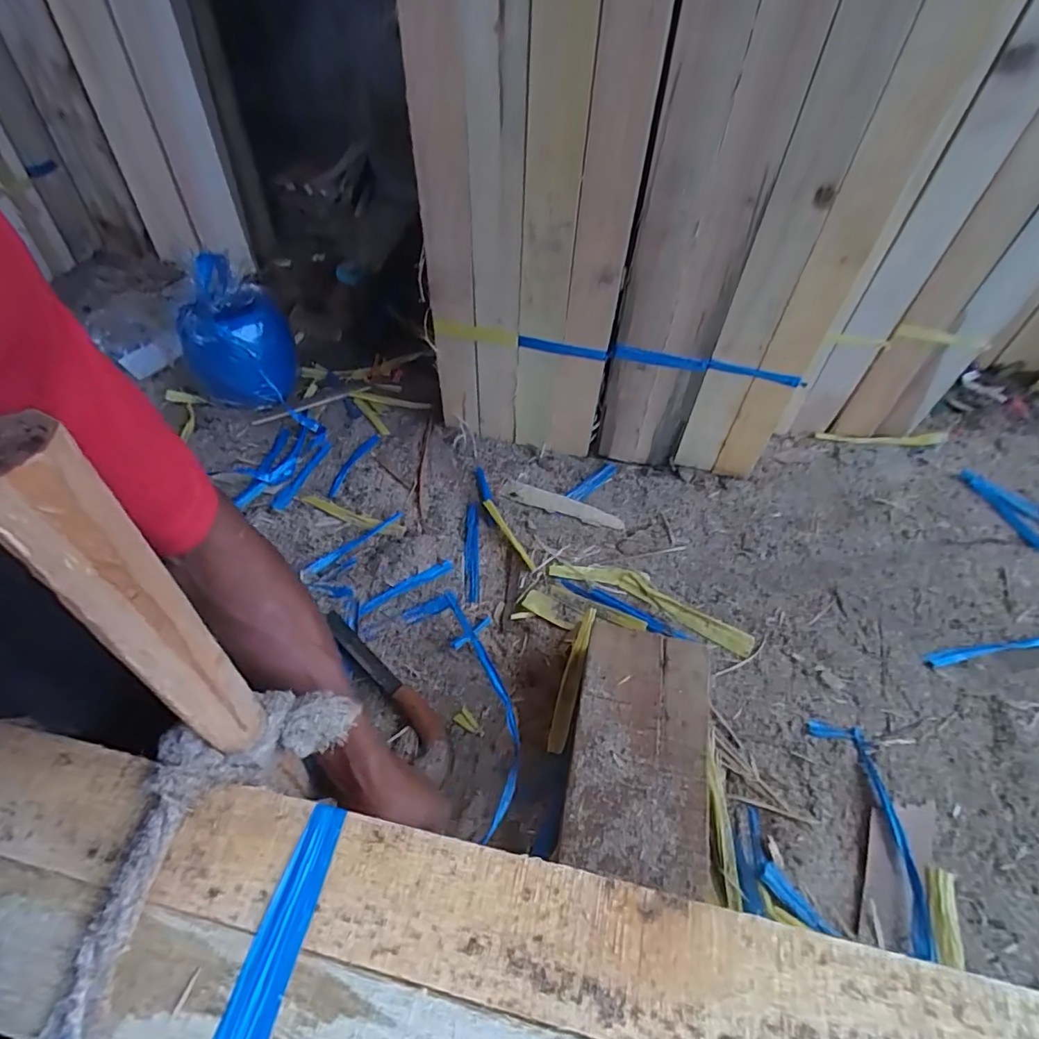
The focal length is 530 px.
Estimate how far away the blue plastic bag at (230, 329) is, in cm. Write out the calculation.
Opposite edges: (225, 256), (225, 404)
Actual span ≈ 24.8 cm
Span in pixels = 404 − 256 = 148 px
Depth = focal length × actual span / span in pixels = 530 × 24.8 / 148 = 88.8 cm
